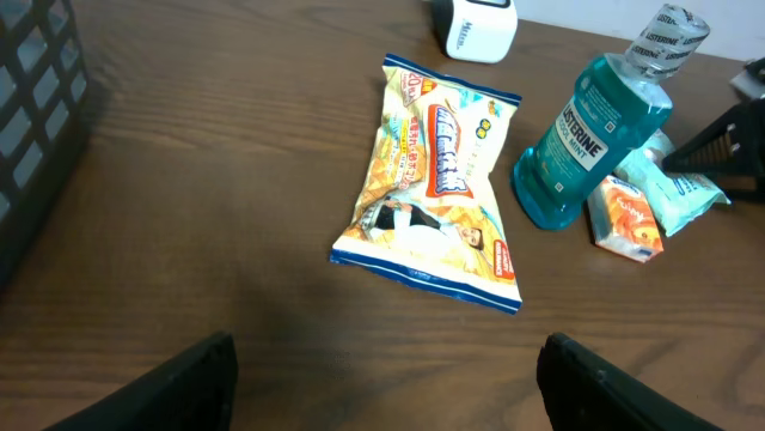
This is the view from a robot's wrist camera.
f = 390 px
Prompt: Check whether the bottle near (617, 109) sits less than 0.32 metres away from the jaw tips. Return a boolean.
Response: true

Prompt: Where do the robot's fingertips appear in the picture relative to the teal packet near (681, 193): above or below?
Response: below

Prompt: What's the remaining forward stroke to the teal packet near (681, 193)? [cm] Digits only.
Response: 27.3

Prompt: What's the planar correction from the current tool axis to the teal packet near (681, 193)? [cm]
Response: 28.7 right; 7.1 down

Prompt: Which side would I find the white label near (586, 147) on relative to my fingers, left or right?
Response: right

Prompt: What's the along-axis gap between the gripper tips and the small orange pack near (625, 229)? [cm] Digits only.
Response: 22.0

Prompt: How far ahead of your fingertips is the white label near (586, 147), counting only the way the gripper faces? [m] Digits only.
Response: 0.210

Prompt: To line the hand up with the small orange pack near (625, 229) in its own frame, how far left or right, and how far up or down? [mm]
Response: 205 right; 82 down

